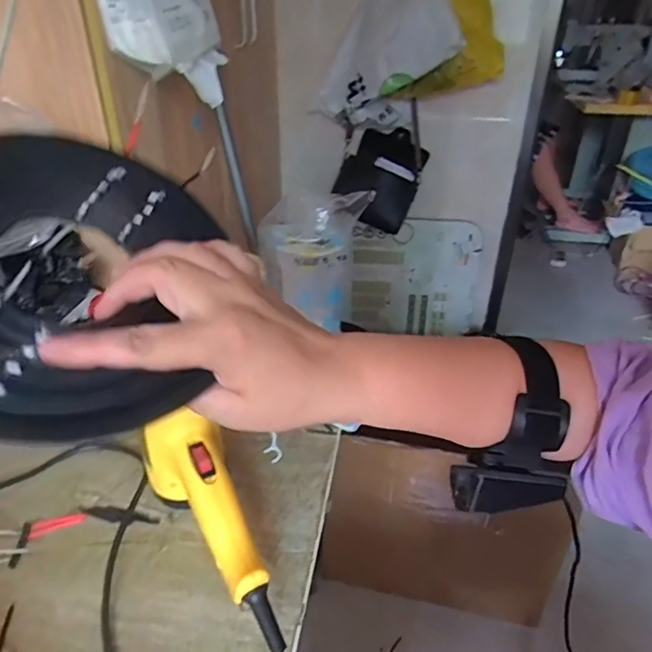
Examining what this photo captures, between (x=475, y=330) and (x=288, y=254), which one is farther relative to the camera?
(x=475, y=330)

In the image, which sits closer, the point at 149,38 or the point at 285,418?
the point at 285,418

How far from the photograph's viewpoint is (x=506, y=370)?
1.005 ft

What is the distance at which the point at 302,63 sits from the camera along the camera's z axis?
1.285 meters

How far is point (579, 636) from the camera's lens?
1.023 m

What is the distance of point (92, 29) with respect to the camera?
1.930 feet

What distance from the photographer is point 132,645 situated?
0.391 metres

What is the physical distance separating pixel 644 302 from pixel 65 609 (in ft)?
8.194

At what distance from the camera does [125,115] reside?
0.653 m

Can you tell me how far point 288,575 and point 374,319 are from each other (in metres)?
1.143

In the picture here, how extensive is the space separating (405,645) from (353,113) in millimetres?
1203

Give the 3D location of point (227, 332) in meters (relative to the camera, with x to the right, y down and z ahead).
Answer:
(-0.045, 0.003, 0.235)

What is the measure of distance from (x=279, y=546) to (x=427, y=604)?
795 millimetres

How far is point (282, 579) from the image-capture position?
43.9cm

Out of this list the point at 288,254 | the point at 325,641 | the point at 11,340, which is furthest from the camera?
the point at 325,641

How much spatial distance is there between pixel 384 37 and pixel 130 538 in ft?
3.667

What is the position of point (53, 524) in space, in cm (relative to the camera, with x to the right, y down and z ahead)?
(-25.4, 18.5, 47.6)

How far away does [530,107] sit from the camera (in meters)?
1.240

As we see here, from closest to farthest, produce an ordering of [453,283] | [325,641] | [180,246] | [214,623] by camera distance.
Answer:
[180,246]
[214,623]
[325,641]
[453,283]

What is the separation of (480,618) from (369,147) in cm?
113.0

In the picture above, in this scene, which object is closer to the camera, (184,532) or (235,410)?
(235,410)

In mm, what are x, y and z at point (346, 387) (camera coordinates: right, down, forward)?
(11, 32, 265)

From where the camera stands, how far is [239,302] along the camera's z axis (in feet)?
0.818
